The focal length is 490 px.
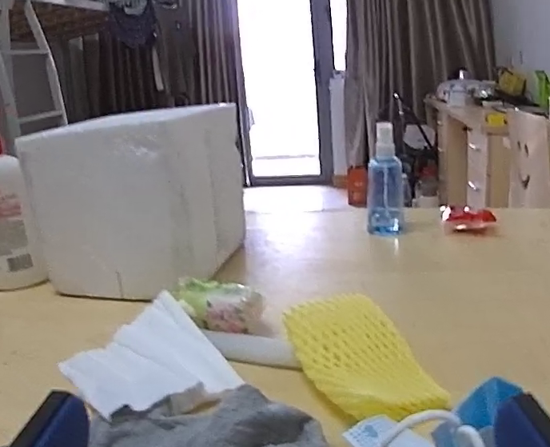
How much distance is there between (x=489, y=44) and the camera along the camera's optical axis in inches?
128.29

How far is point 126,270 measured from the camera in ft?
1.396

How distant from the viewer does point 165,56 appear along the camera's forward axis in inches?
135.06

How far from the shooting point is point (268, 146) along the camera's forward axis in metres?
4.053

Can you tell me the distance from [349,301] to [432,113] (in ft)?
10.416

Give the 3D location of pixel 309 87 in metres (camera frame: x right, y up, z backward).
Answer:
(0.275, 1.098, -3.848)

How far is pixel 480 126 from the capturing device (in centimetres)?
164.9

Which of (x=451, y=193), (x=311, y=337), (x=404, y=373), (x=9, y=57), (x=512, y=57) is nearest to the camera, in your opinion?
(x=404, y=373)

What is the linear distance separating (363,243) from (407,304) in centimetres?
15.0

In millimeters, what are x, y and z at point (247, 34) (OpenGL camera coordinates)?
(-231, 1545, -3803)

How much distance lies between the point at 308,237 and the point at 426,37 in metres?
3.336

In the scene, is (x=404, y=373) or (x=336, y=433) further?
(x=404, y=373)

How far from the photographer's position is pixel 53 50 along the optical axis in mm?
3606

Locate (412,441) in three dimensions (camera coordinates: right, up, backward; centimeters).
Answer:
(6.7, -10.5, -21.5)

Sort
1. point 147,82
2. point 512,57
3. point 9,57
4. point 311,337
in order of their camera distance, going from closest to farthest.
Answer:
point 311,337 → point 9,57 → point 512,57 → point 147,82

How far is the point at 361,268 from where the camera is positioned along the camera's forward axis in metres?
0.470

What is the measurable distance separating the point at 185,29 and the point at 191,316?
367.9 centimetres

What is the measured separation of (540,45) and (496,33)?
91.7 cm

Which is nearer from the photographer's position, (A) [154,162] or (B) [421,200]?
(A) [154,162]

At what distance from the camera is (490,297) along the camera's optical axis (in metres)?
0.387

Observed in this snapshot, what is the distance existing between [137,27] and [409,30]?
1955mm

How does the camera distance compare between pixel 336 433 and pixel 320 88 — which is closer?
pixel 336 433

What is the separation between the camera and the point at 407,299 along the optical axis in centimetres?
40.0
